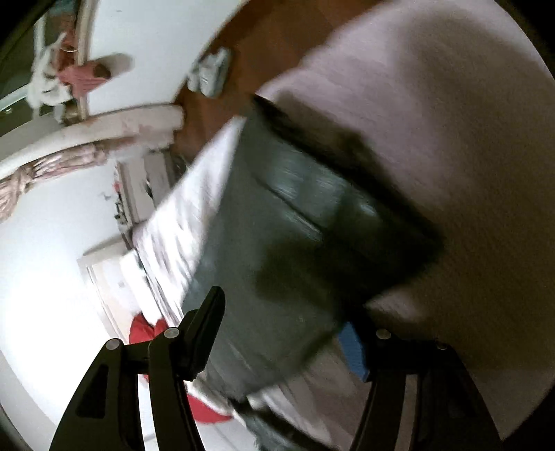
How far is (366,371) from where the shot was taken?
0.059m

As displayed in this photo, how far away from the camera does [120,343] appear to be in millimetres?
65

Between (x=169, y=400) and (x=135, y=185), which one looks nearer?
(x=169, y=400)

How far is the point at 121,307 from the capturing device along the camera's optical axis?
4.335ft

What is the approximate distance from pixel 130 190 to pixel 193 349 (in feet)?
5.206

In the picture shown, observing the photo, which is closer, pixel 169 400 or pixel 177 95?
pixel 169 400

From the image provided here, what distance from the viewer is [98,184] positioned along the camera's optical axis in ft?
4.267

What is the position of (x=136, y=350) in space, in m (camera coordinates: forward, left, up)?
(0.067, 0.060, -0.049)

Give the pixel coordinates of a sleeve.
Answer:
(295, 243)

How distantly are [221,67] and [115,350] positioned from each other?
0.987 metres

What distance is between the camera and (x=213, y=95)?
78.6 cm

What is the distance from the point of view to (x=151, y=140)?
131.3 cm

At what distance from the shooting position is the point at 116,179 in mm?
1175

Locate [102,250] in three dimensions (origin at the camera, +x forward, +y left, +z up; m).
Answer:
(1.280, 1.389, -0.130)

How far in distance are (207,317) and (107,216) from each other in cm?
185.0

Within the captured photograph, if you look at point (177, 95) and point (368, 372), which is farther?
point (177, 95)

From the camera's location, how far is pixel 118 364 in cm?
5.3

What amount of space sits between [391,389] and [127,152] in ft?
5.787
